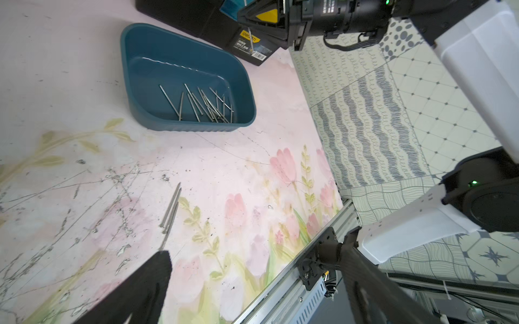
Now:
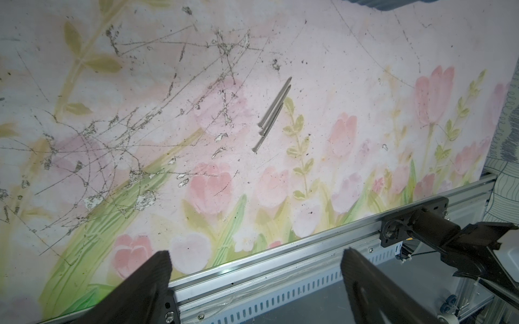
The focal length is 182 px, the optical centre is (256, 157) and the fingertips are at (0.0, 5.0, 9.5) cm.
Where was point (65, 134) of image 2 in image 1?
out of view
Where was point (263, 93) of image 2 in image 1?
[159, 200]
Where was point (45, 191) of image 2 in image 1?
out of view
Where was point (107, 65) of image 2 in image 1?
out of view
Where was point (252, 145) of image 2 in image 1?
[157, 246]
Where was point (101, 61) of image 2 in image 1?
out of view
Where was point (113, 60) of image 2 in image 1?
out of view
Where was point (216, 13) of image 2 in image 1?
[107, 158]
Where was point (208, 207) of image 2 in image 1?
out of view
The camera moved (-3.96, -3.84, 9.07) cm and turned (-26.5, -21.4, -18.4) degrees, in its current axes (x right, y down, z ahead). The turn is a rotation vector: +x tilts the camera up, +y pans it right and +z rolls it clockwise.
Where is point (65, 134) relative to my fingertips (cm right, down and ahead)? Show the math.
Same point in image 1: out of view, so can't triangulate
Estimated depth ~ 18.4 cm
Right of the camera = (x - centre x) * depth / focal length = (65 - 256) * 18.4 / 182 = -19.3 cm
Down from the camera = (y - centre y) * depth / focal length = (134 - 157) * 18.4 / 182 = -2.3 cm
Offset = (right, down, depth) - fingertips = (-19.3, -2.3, 18.4) - (0.0, 5.0, 9.5) = (-19.3, -7.3, 8.9) cm
Between the fingers? no
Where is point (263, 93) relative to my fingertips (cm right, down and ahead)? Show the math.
Same point in image 1: (159, 200)
Lens distortion: small
Corrected for the turn = (159, 200) rotated by (26.5, 21.4, 18.4) degrees = (239, 95)
Shift in x = 239 - 263 = -24 px
Pixels from centre = 239 - 256 = -17 px
Depth = (focal length * move right - pixels from centre * move ahead) / shift = (182 * (-3.96) - (-17) * 9.07) / (-24) = (-720.72 - (-154.19)) / (-24) = -566.53 / (-24) = 23.6 cm
Right of the camera ~ 1.0 cm
Down from the camera ~ -7.8 cm
Offset = (right, down, depth) - fingertips = (1.0, -7.8, 23.6) - (0.0, 5.0, 9.5) = (1.0, -12.8, 14.1) cm
Between the fingers? no
